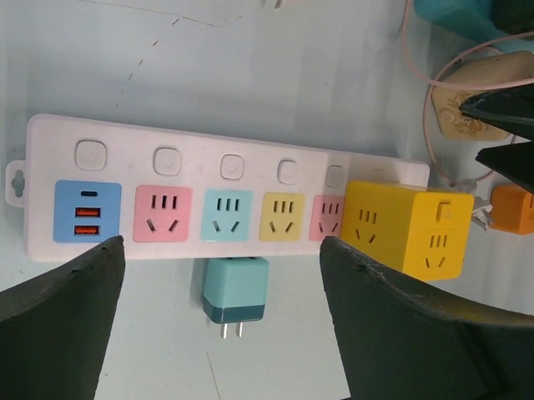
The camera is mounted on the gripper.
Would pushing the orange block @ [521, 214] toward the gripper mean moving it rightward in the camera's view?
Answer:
No
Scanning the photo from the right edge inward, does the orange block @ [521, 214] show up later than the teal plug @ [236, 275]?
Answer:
No
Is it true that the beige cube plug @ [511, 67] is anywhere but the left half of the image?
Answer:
Yes
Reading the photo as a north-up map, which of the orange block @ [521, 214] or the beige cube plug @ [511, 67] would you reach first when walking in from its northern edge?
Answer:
The beige cube plug
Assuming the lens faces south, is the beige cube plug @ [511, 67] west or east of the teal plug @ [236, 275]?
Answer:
West
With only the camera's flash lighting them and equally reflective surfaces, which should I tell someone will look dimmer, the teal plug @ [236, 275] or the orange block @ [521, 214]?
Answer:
The orange block
